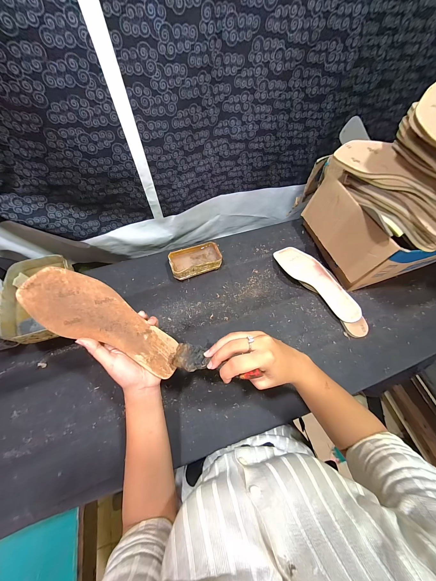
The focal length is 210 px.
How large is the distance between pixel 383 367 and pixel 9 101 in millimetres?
865

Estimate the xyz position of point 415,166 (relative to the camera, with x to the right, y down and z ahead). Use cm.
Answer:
(35.8, -22.5, 37.9)

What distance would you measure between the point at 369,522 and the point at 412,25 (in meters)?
0.90

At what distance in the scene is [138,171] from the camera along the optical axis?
524 millimetres

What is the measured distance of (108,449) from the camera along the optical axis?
38.1cm

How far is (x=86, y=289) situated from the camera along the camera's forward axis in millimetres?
297

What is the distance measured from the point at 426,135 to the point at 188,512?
595 millimetres

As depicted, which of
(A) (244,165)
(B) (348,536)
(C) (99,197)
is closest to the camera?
(B) (348,536)

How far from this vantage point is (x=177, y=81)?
41.1 centimetres

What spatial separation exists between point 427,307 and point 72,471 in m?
0.83

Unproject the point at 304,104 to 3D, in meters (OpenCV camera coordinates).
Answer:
(0.222, -0.476, 0.535)

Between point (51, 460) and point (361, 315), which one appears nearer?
point (51, 460)

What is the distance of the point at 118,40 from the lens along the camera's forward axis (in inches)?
13.54

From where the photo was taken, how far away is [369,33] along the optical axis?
44.5cm

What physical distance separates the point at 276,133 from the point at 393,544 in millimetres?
763

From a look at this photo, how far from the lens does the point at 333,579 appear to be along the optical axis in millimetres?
160

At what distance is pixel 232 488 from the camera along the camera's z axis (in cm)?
24.4

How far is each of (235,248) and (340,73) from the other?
46.8 cm

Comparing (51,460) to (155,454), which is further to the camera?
(51,460)

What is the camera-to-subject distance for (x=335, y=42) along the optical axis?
1.456ft

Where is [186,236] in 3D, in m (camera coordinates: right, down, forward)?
(-0.121, -0.211, 0.809)

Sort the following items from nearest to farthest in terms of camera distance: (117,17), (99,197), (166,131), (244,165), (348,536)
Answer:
(348,536) → (117,17) → (166,131) → (99,197) → (244,165)

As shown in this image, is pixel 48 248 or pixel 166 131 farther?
pixel 48 248
